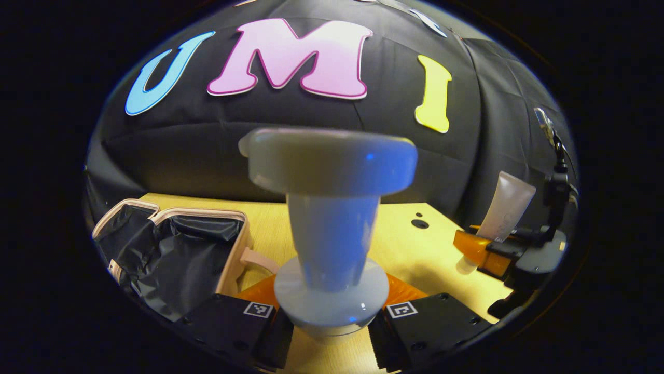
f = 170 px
The surface at [443, 167] sits 19 in from the camera.
The picture puts the white pump bottle at [332, 229] at a depth of 2 in.
The surface at [401, 111] lies at roughly 14 in from the camera.
The z-distance from the camera to the surface at [217, 156] is 13 in.
